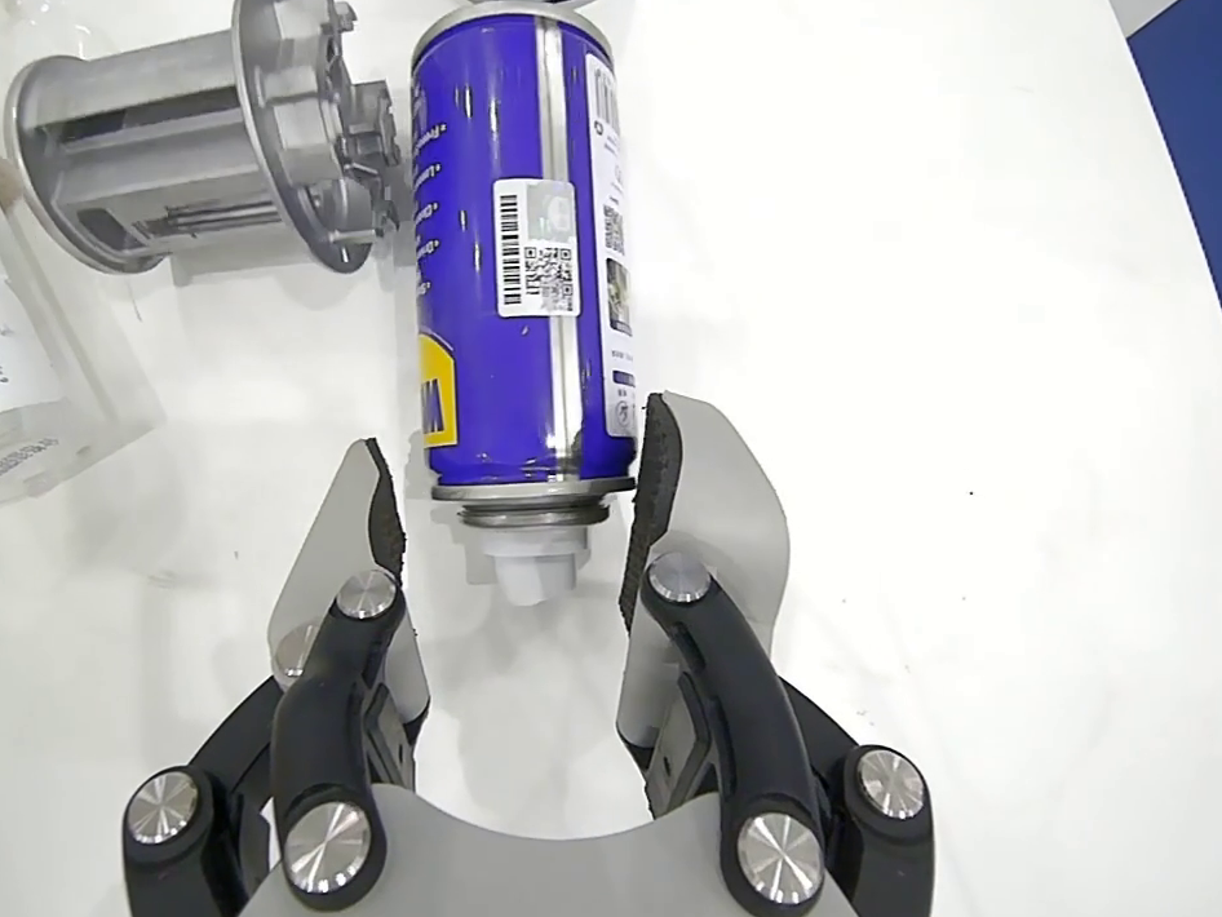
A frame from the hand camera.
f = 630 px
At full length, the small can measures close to 4 inches.
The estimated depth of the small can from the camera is 4 inches.
